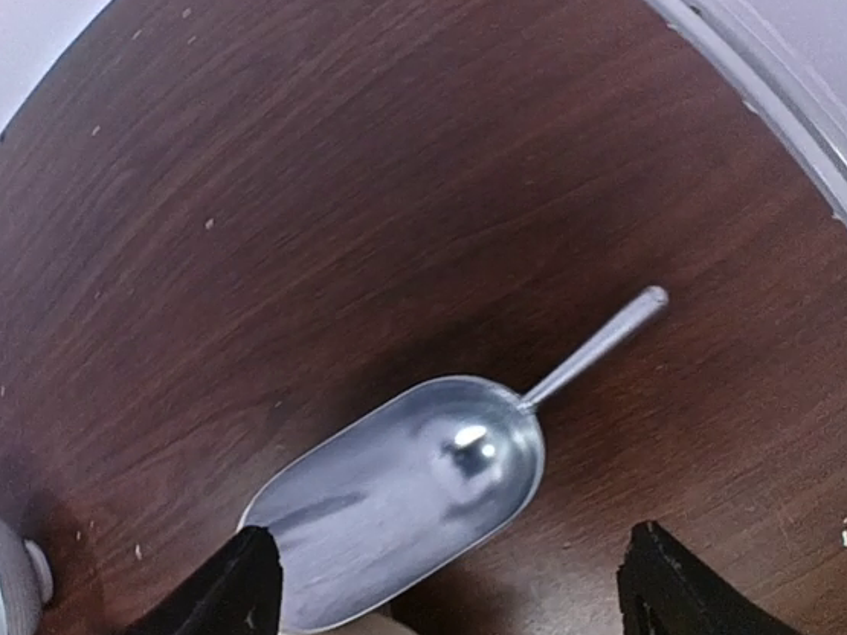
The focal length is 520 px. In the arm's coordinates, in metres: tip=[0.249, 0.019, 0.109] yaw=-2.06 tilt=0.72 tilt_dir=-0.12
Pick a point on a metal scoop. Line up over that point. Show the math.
Metal scoop: pixel (421, 480)
Where the gripper would land: (511, 501)
Error right in the image: about -0.027 m
Error up in the image: about 0.007 m
Image right, in the arm's axes = (cos(yaw), sin(yaw)) = (cos(-2.06), sin(-2.06)) = (-0.470, -0.883)
Image up, in the arm's axes = (-sin(yaw), cos(yaw)) = (0.883, -0.470)
Move = error right * image right + error up * image up = -0.027 * (-0.470, -0.883) + 0.007 * (0.883, -0.470) = (0.019, 0.021) m
New position = tip + move = (0.249, 0.019) + (0.019, 0.021) = (0.268, 0.040) m
Length of the move = sqrt(0.019^2 + 0.021^2) = 0.028 m
Lined up already (within 0.02 m)? 0.028 >= 0.02, so no
